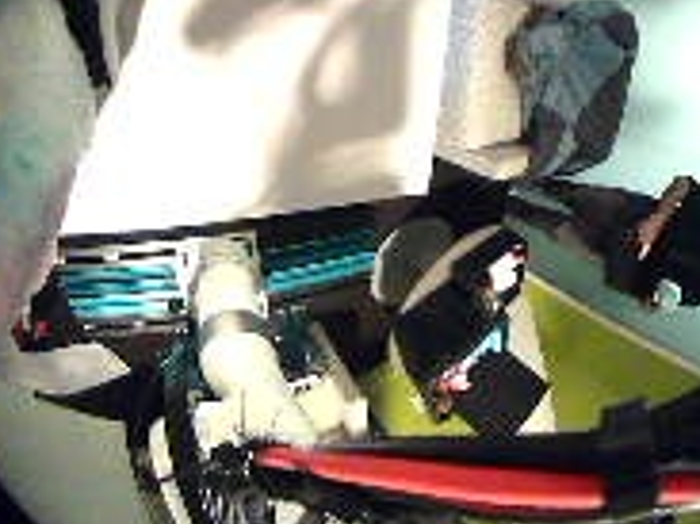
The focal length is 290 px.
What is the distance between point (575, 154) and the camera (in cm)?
94.8

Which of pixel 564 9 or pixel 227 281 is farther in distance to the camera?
pixel 564 9

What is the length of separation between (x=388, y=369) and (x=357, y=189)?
194.0 centimetres

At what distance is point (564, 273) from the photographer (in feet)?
6.065

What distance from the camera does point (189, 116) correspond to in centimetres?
30.6

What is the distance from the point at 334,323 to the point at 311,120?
150.3 centimetres

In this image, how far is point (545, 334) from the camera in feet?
6.111

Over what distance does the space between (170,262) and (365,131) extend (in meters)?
0.375

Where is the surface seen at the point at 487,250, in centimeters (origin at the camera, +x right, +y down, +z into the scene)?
(57.2, -2.3, 113.6)

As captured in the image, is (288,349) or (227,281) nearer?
(227,281)

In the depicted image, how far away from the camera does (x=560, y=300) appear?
1.715 m

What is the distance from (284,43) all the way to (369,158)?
8.56 inches

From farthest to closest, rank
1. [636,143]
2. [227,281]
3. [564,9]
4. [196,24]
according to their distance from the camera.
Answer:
[636,143] > [564,9] > [227,281] > [196,24]

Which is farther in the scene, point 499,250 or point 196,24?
point 499,250

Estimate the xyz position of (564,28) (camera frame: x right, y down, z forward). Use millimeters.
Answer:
(852, -881, 666)

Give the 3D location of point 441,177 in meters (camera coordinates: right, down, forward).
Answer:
(0.522, -0.465, 1.535)

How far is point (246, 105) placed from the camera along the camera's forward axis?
1.067 ft

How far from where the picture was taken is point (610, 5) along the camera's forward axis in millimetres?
513

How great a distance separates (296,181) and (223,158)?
0.356 ft

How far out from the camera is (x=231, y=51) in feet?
0.917

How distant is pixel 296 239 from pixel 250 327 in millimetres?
193

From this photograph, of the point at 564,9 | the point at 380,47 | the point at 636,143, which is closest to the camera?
the point at 380,47

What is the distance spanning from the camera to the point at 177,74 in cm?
27.2
